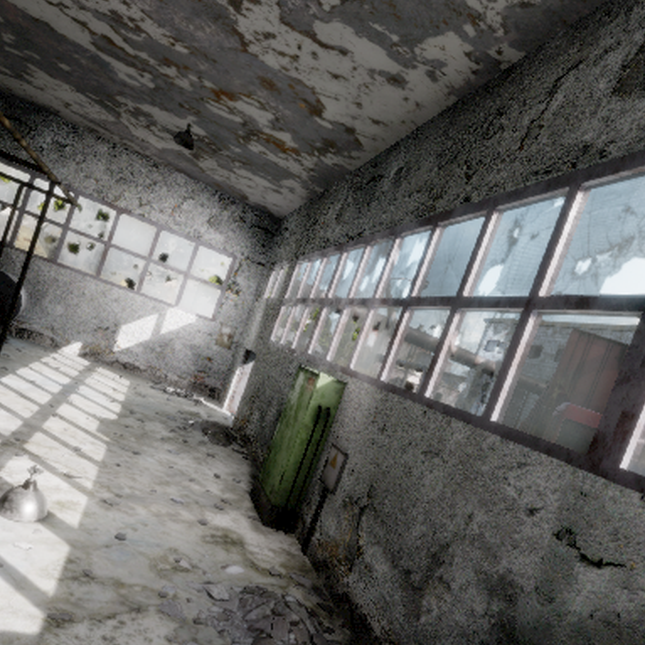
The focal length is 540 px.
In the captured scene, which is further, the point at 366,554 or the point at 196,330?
the point at 196,330

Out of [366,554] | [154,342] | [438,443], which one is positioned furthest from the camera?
[154,342]

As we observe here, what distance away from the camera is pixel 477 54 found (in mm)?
7165

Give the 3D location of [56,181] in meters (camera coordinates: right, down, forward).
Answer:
(-6.19, -3.17, 13.45)

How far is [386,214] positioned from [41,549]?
7030mm

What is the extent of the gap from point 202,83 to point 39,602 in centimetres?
977

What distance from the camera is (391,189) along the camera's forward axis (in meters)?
9.67

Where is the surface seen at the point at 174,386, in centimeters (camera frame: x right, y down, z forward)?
(-523, 239, 1917)

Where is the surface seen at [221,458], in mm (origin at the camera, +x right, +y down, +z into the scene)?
(-2125, 2938, 11170)

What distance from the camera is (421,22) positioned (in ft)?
23.0

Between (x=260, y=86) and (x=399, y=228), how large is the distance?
3951 millimetres

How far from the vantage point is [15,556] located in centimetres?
486

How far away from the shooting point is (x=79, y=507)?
6.40 meters

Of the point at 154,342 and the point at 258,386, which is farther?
the point at 154,342

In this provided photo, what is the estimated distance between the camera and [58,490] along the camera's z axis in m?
6.69

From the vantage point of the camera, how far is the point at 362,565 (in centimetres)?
576

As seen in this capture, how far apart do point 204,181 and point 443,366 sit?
14736 millimetres

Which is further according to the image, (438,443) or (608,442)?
(438,443)

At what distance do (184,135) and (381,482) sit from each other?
10535 millimetres

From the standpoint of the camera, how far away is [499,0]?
619cm

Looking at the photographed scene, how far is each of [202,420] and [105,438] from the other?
4440 millimetres

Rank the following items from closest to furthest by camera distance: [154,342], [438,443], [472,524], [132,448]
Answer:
[472,524]
[438,443]
[132,448]
[154,342]

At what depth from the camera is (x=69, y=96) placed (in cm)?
1547
